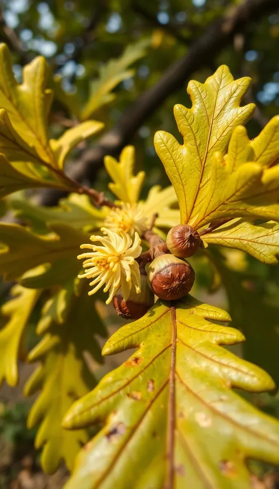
camera-to-acorn cap near (x=170, y=277) distance:
18 centimetres
the acorn near (x=134, y=301) z-depth:
19 centimetres
the cluster of acorn near (x=163, y=274) distance from the spot at pixel (x=132, y=306):
2 centimetres
farther from viewpoint the yellow-green leaf near (x=63, y=377) vs the oak flower near (x=113, y=263):
the yellow-green leaf
range to the cluster of acorn near (x=163, y=274):
18 centimetres
the acorn cap near (x=170, y=277) ↔ the acorn near (x=134, y=301) distance:
2 centimetres
the spot at pixel (x=132, y=306) distance to camera:
19 centimetres
